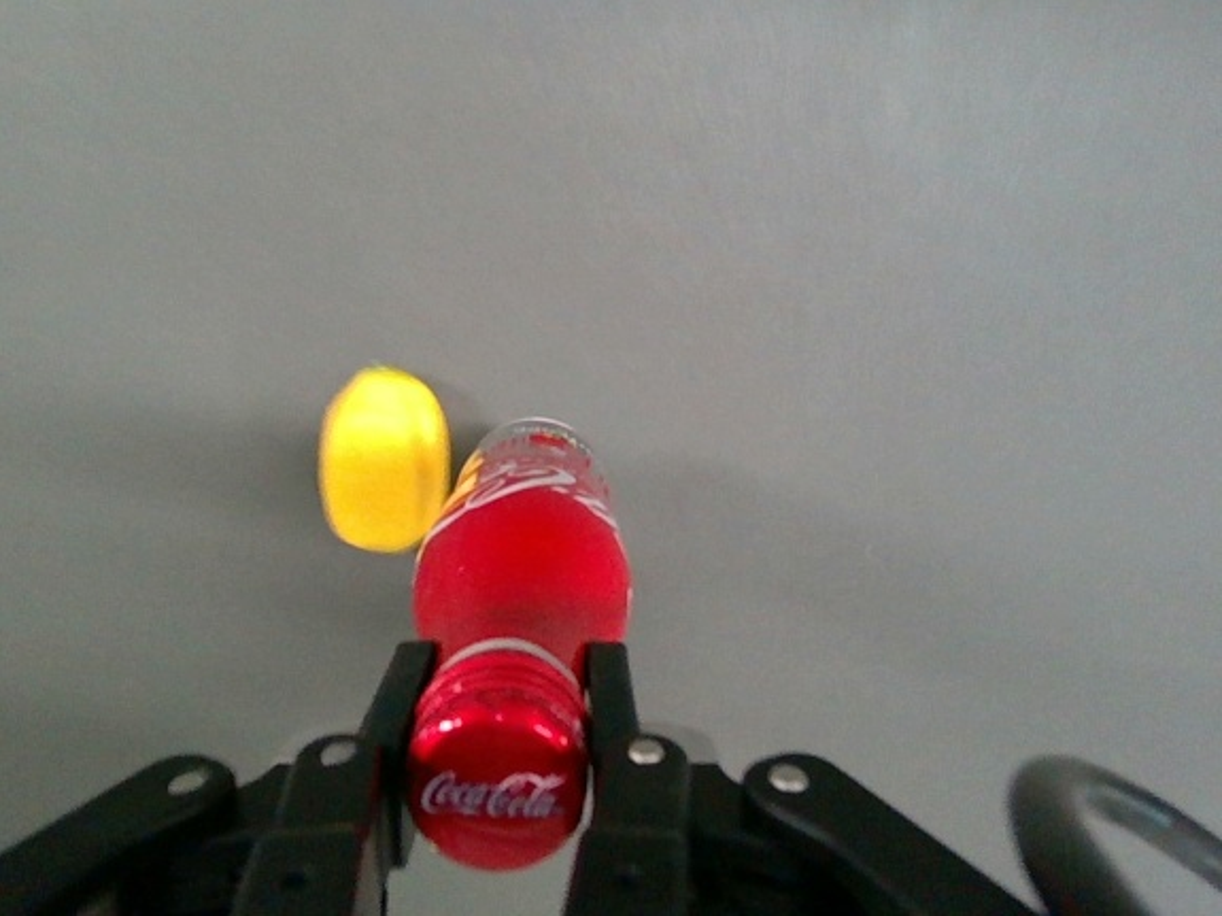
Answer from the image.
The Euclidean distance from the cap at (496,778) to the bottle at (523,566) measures 5.0 cm.
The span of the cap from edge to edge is 2.4 cm.
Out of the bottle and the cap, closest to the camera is the cap.
